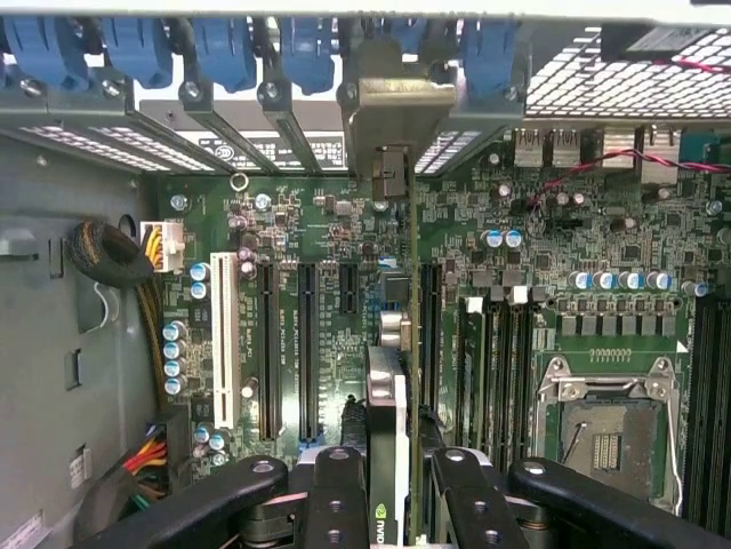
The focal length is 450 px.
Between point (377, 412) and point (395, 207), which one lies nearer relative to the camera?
point (377, 412)

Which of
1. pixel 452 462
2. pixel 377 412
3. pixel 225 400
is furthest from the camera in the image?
pixel 225 400

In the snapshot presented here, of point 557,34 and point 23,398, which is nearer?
point 557,34

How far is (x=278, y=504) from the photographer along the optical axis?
9.3cm

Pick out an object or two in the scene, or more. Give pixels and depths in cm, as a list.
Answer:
- gpu (386, 402): 13.1 cm

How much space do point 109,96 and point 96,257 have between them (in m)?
0.070

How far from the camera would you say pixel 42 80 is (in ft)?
0.349

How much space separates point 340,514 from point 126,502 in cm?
14.4

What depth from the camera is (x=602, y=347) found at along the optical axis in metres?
0.232

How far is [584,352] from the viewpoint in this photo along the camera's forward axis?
232 mm

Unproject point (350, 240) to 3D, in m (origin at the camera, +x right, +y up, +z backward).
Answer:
(-0.007, 0.020, -0.226)

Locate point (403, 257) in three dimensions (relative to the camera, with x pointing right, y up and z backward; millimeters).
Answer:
(20, 11, -228)

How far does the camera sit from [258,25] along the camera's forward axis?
0.106m

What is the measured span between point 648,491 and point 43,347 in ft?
0.950

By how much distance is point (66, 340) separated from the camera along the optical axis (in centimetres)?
16.6

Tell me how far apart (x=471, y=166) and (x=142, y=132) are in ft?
0.492

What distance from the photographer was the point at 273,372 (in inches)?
9.04

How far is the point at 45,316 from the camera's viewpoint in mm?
154
